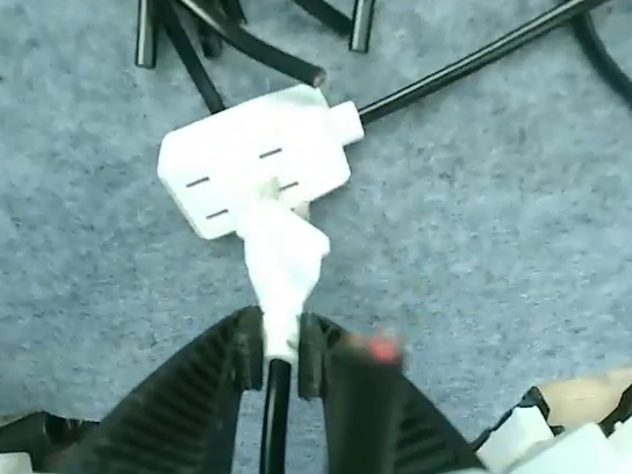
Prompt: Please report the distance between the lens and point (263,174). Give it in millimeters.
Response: 145 mm.

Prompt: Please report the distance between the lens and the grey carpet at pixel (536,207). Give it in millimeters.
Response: 174 mm.

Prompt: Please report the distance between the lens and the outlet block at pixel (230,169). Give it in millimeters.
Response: 142 mm.

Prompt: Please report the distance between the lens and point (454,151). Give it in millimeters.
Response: 163 mm.

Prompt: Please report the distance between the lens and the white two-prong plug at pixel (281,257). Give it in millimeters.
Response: 134 mm.

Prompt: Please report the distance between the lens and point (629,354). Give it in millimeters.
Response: 203 mm.

